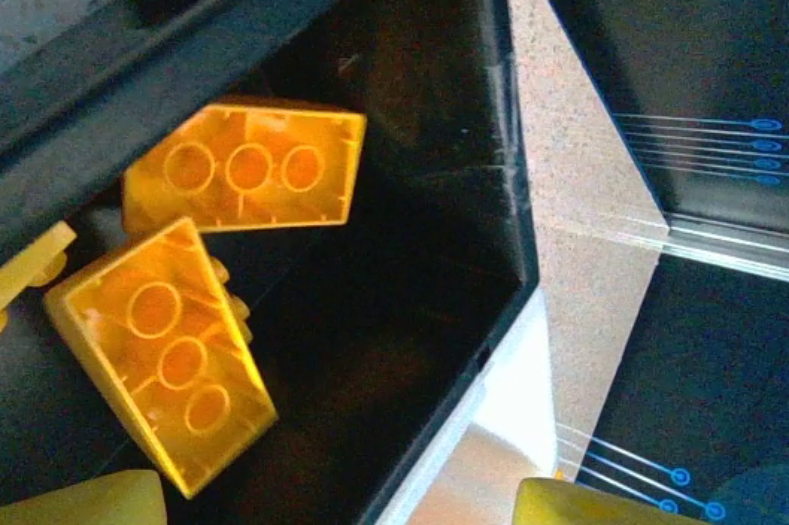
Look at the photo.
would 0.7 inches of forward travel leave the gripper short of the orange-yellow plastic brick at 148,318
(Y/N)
Y
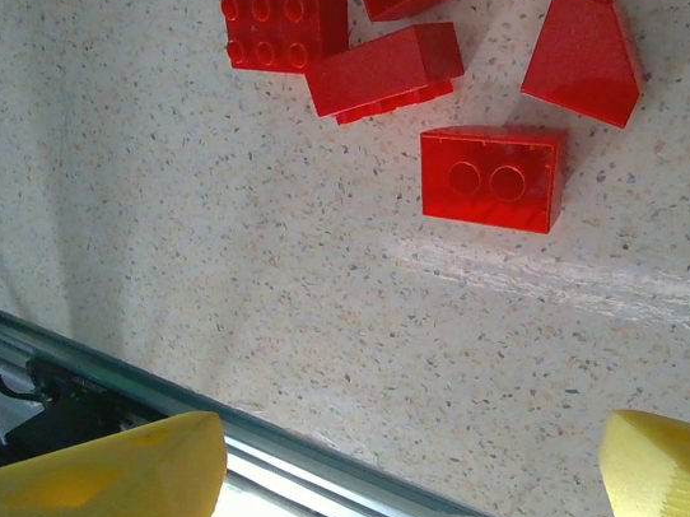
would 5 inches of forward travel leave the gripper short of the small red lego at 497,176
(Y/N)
N
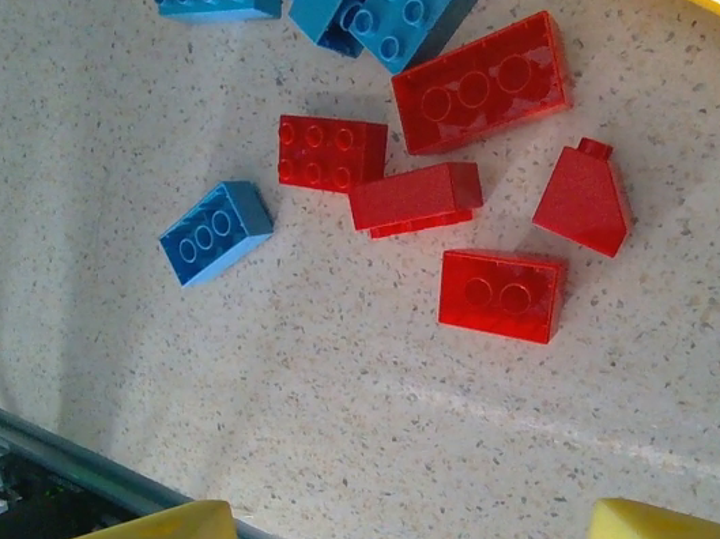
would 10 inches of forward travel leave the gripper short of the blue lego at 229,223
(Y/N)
N
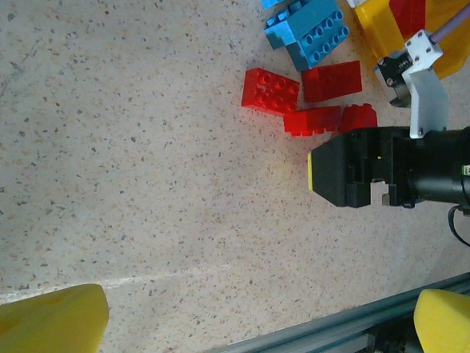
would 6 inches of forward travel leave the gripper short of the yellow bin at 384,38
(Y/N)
Y
